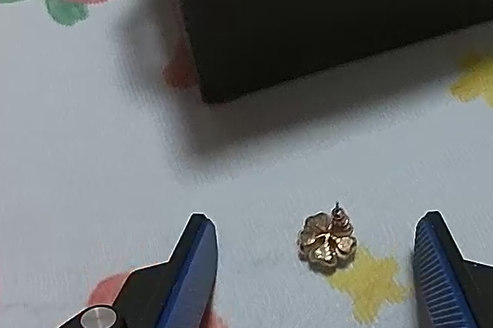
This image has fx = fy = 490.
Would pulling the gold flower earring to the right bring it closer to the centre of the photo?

no

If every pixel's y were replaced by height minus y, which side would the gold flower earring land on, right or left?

right

